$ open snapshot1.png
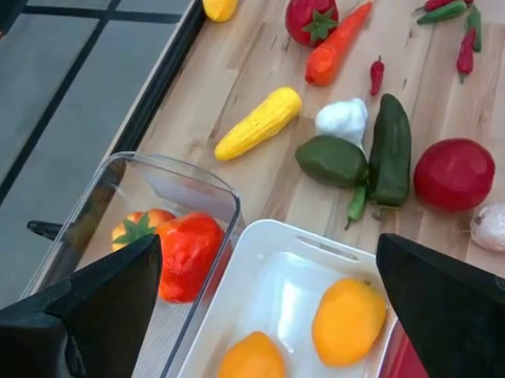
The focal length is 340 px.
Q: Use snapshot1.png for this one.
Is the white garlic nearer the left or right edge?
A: right
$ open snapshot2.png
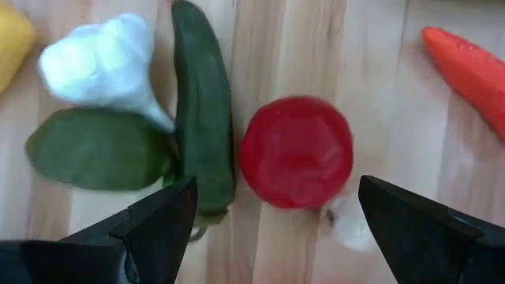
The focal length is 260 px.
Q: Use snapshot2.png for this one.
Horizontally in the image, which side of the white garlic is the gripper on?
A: right
